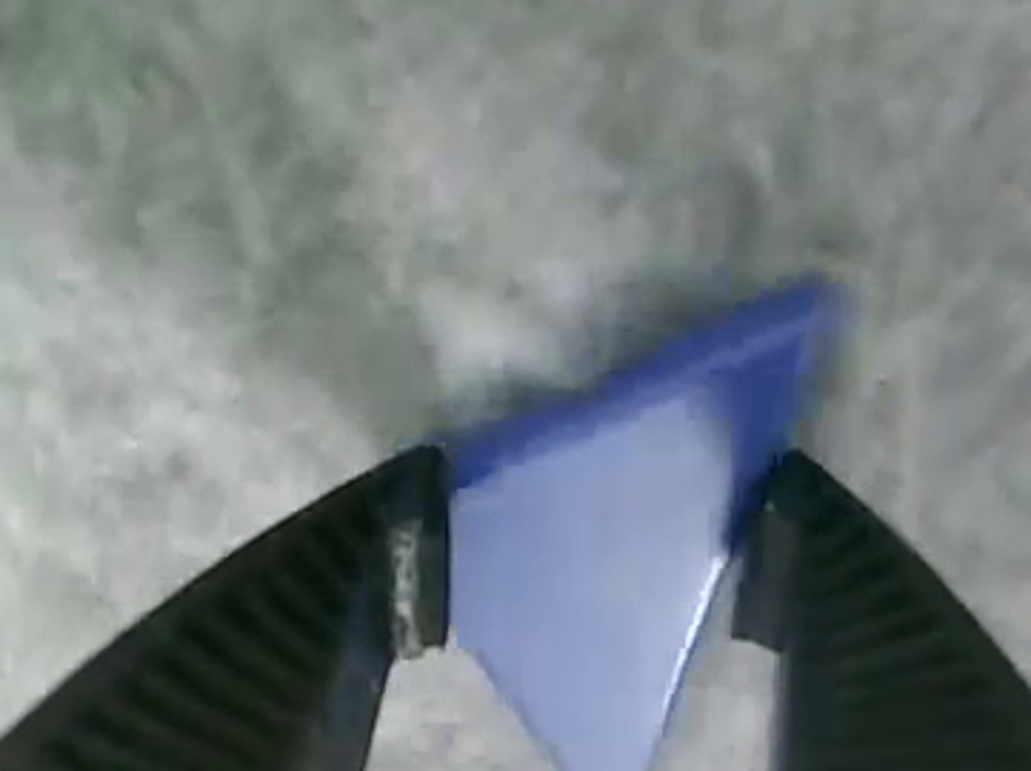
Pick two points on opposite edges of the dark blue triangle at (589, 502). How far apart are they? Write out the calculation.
True span ≈ 2.9 cm
Endpoints: (449, 443), (728, 560)
Apparent span = √((728 - 449)² + (560 - 443)²) = 303 px
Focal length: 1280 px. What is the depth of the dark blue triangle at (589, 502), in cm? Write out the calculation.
Distance = focal length · true span / apparent span = 1280 · 2.9 / 303 = 12.3 cm
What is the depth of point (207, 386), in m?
0.123
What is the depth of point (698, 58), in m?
0.107
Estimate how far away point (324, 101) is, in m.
0.109
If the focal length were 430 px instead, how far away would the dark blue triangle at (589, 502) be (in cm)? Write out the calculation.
Distance = focal length · true span / apparent span = 430 · 2.9 / 303 = 4.1 cm
